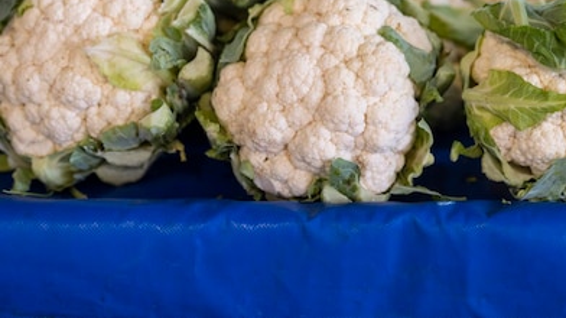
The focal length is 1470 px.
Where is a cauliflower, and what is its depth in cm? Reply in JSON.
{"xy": [324, 96], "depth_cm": 106.9}
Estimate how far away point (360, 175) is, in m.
1.079
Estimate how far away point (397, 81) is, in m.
1.074
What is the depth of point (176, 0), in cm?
111.8
